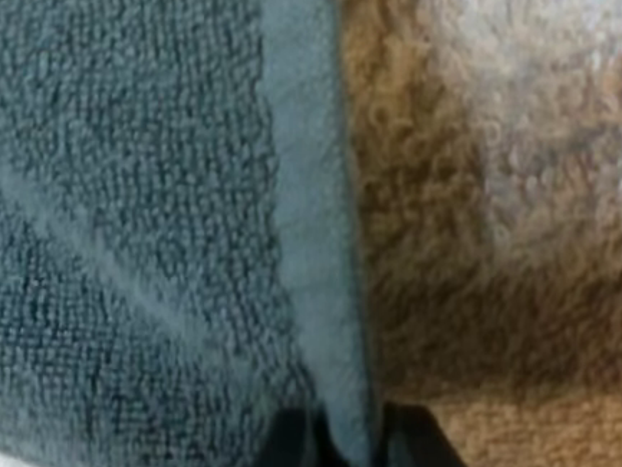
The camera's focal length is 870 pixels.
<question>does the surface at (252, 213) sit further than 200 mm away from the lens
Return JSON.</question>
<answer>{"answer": false}</answer>
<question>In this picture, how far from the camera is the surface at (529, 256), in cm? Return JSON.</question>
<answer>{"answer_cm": 14.5}</answer>
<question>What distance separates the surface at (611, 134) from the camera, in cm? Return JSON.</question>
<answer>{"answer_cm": 13.8}</answer>
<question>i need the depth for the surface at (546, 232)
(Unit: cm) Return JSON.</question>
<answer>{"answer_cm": 14.3}</answer>
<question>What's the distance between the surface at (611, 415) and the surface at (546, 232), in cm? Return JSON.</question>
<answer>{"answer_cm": 3.2}</answer>
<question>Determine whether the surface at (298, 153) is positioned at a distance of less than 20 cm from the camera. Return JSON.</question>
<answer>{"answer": true}</answer>
